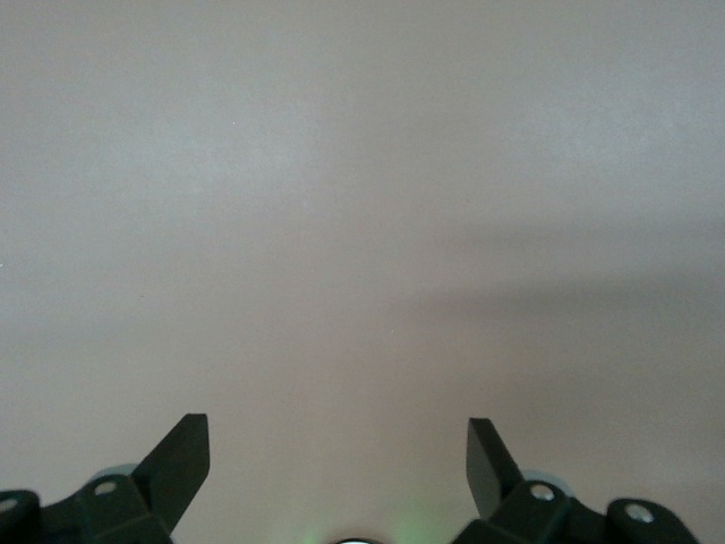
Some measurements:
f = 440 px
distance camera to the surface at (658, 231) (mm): 581
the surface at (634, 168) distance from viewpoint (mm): 566
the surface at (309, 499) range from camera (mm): 660
